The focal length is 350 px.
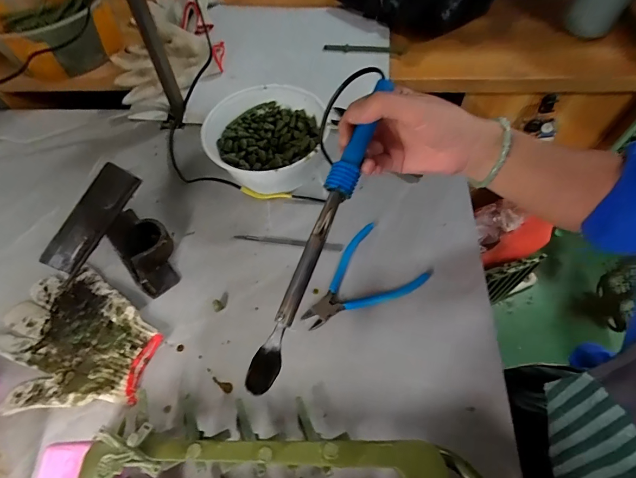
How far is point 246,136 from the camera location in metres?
0.516

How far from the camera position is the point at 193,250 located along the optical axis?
461 mm

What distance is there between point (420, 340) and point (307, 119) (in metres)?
0.342

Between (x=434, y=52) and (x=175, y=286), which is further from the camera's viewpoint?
(x=434, y=52)

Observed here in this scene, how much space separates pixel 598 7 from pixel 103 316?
33.64 inches

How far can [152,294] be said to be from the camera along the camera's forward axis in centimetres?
42.2

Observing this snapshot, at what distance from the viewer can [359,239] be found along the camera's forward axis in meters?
0.453

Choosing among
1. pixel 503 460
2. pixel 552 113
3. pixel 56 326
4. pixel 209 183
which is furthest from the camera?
pixel 552 113

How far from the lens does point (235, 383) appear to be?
1.224 feet

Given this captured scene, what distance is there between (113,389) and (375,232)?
0.345 meters

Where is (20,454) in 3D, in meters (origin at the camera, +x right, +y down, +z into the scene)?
(-0.293, 0.212, 0.347)

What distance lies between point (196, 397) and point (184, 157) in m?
0.346

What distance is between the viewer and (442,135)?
1.014 ft

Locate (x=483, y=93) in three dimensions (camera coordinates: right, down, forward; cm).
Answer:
(29.1, -25.6, 62.1)

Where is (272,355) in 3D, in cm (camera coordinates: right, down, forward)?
(-3.7, 9.4, 28.5)

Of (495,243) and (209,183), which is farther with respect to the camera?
(495,243)

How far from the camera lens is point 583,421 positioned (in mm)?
294

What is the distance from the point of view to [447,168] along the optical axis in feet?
1.109

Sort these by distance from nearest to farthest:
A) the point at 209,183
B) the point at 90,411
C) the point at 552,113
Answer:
1. the point at 90,411
2. the point at 209,183
3. the point at 552,113

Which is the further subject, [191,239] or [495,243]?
[495,243]

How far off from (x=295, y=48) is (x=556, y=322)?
3.682ft

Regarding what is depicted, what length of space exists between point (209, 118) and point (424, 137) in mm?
296

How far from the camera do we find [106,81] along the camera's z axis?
2.120 feet
